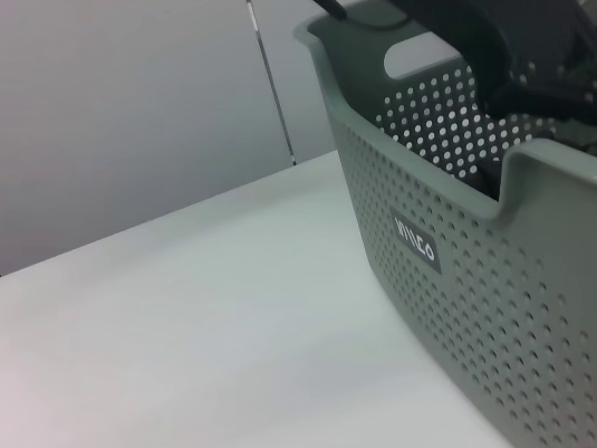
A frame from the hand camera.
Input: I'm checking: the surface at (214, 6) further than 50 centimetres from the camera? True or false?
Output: true
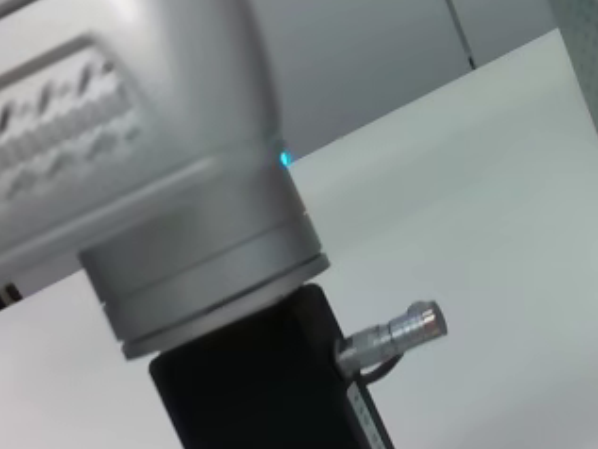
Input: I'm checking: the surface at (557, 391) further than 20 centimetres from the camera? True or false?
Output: true
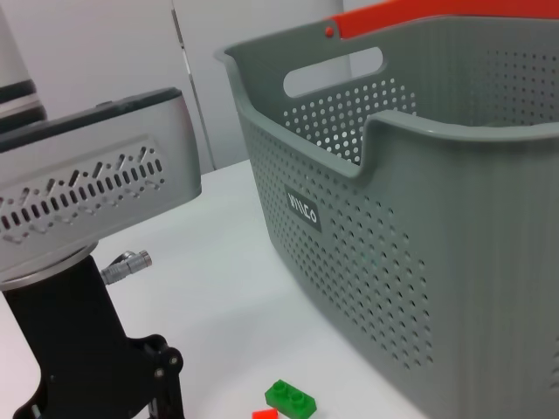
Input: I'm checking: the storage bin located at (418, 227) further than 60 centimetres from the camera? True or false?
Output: false
